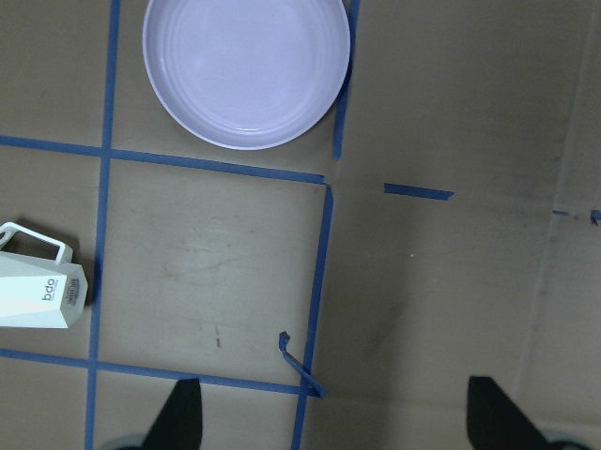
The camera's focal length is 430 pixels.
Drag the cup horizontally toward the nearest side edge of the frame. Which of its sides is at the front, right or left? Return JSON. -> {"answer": "left"}
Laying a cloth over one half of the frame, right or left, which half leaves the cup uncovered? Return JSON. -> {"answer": "right"}
